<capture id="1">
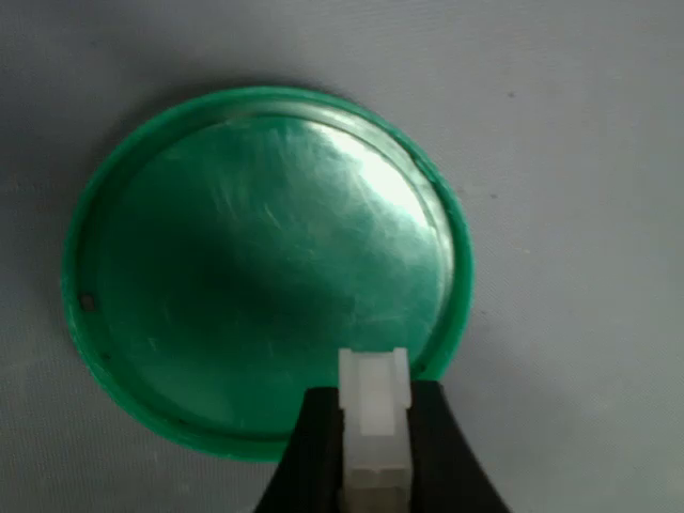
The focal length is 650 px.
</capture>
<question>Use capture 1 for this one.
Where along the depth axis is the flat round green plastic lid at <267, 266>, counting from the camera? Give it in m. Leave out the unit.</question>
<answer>0.143</answer>
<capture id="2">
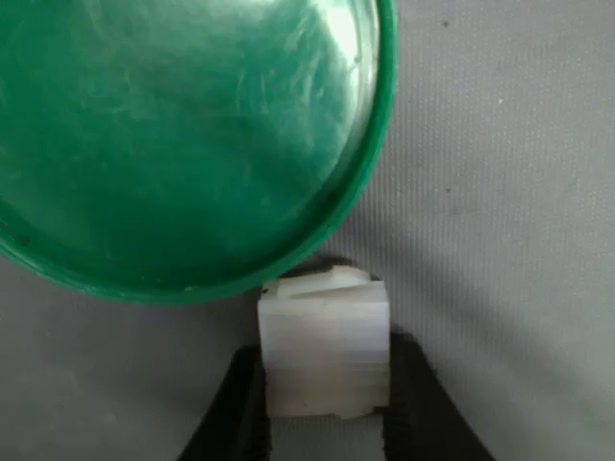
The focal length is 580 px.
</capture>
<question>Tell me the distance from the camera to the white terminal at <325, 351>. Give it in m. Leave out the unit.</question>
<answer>0.113</answer>
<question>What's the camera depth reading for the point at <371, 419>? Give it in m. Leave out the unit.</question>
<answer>0.129</answer>
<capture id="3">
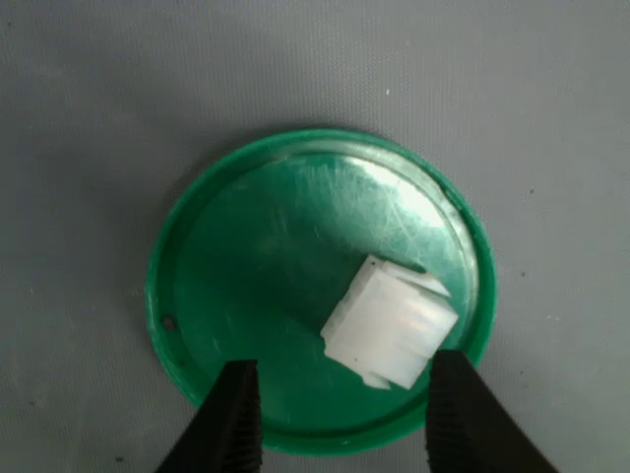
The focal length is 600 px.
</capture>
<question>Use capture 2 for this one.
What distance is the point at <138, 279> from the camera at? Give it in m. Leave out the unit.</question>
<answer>0.118</answer>
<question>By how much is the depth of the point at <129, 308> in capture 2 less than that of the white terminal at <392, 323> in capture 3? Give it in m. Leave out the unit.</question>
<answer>0.033</answer>
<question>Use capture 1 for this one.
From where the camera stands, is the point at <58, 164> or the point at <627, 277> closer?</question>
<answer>point at <58, 164></answer>
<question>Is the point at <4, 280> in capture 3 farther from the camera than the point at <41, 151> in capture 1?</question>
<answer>yes</answer>
